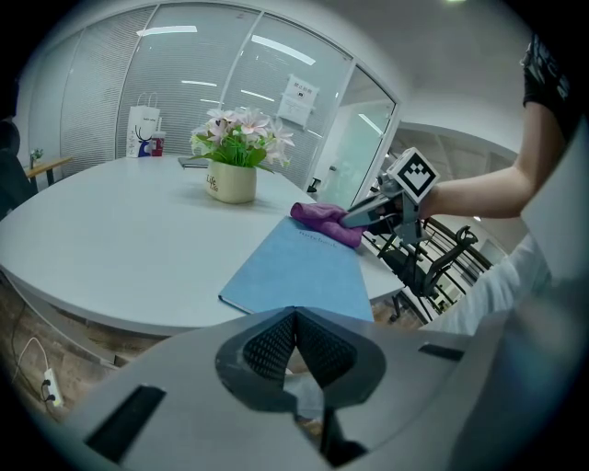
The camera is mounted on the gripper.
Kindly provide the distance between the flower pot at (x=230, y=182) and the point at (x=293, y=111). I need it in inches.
58.2 inches.

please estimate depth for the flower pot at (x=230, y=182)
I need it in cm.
25.5 centimetres.

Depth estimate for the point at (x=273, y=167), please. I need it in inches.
56.6 inches.

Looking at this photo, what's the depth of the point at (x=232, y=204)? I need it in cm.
27.4 centimetres.

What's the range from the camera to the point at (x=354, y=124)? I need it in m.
1.908 metres.

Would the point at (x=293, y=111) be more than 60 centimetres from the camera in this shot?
Yes.

